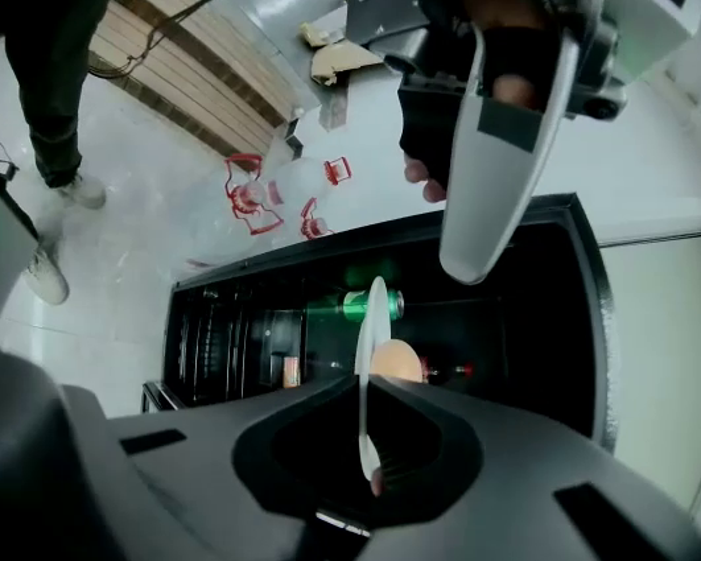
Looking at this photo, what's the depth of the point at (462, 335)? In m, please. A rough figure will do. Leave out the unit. 0.37
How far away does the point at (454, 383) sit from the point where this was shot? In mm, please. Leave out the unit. 350
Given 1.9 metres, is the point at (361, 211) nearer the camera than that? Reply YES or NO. YES
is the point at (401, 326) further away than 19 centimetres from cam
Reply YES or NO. YES
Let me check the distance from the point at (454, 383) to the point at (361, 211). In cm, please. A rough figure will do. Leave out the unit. 76
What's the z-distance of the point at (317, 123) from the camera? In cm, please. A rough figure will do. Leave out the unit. 110
